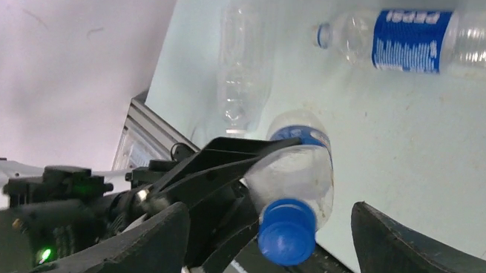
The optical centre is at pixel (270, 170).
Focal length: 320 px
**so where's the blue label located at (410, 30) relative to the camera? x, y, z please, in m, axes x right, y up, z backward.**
0.146, 0.146, -0.332

